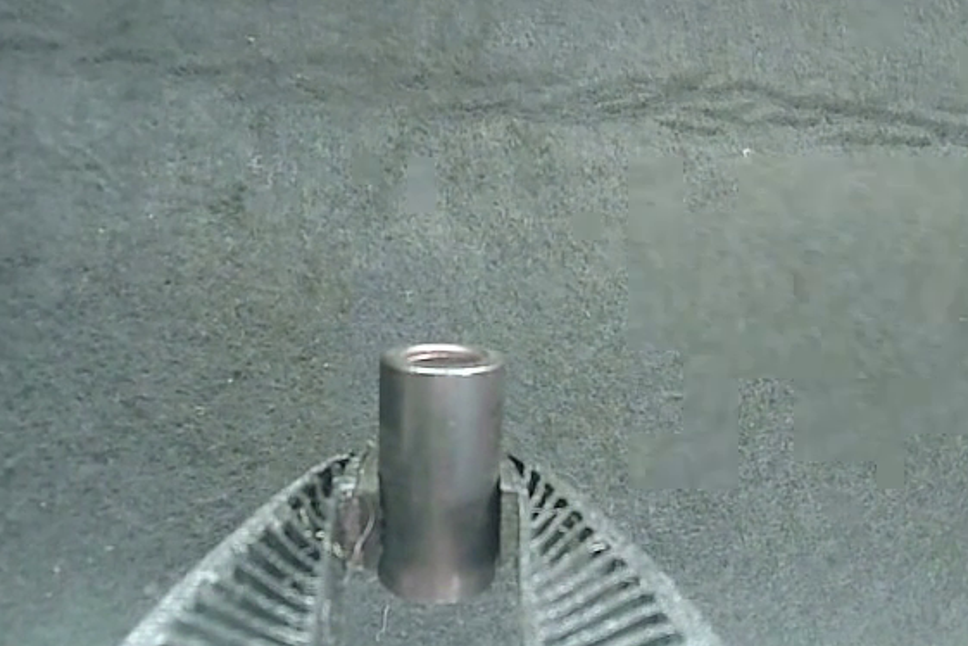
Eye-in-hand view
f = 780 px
Question: Please work out how wide the sleeve is. (in centimetres)
Answer: Around 1.8 cm

Question: Estimate the physical length of the sleeve from the picture. (in centimetres)
Answer: Around 4.0 cm

Question: Checking: how far is the sleeve from my camera right now, in centimetres?
Answer: Around 11.7 cm

